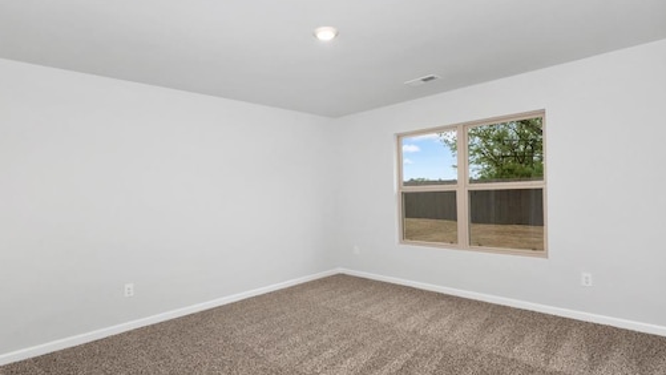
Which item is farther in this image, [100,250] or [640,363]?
[100,250]

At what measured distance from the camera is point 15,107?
2854 millimetres

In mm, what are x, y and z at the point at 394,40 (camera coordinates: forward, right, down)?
(2746, 449, -1075)

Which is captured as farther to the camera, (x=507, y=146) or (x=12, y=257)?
(x=507, y=146)

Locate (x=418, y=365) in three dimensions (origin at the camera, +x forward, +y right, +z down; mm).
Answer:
(2510, 590, 1235)

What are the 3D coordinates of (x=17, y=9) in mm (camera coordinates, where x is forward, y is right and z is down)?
(2150, -1827, -1025)

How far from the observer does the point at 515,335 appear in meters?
2.97

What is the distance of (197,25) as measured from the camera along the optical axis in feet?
7.94

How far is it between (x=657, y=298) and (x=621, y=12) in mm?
2187

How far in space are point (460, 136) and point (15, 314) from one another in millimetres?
4465

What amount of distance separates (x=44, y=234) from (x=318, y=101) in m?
3.00

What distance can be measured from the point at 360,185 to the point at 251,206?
1586 mm

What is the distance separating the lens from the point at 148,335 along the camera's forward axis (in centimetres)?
317

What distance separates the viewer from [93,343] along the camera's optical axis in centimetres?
304

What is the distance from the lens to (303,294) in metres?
4.33

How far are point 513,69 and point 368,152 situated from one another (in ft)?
6.79

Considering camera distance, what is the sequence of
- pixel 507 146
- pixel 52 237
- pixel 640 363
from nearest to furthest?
pixel 640 363
pixel 52 237
pixel 507 146

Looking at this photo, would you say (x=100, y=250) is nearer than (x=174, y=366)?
No

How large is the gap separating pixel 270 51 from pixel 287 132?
6.66ft

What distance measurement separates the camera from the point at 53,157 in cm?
302

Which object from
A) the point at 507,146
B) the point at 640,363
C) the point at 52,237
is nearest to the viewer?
the point at 640,363

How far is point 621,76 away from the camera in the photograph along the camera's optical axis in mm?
3070

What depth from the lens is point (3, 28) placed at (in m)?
2.36
